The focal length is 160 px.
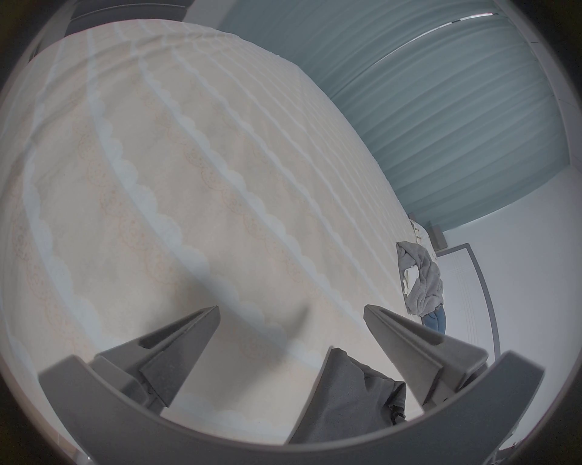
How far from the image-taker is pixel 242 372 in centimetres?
8.7

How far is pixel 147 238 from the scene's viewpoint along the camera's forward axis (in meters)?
0.080

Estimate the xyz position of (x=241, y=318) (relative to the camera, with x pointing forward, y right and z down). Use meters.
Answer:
(0.104, -0.035, 0.063)

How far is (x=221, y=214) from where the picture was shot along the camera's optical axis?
0.122 metres

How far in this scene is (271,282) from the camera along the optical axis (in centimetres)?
13.1

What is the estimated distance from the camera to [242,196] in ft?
0.464

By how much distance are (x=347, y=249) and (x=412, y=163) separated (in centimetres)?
142.4

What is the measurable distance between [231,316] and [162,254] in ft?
0.207

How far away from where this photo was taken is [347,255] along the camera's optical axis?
22.8 cm

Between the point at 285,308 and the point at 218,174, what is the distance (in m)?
0.136

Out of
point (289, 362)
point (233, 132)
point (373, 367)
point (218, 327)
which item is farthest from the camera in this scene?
point (373, 367)

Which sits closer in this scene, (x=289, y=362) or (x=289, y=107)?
(x=289, y=362)

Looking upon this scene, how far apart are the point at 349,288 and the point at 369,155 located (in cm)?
91.6

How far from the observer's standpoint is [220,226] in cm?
11.8

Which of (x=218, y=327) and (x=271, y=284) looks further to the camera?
(x=271, y=284)

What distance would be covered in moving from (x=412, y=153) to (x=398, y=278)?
1251 millimetres

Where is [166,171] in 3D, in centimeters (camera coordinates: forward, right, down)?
(9.9, -9.7, -4.9)

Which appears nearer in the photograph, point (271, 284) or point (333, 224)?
point (271, 284)

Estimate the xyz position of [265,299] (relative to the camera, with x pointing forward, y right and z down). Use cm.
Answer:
(12.2, -2.0, 5.5)

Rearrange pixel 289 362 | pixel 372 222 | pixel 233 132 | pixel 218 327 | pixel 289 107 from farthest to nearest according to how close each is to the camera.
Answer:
pixel 372 222, pixel 289 107, pixel 233 132, pixel 289 362, pixel 218 327

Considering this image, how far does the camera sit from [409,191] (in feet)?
4.006

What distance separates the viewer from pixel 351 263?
0.753ft

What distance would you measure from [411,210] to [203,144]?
69.91 inches
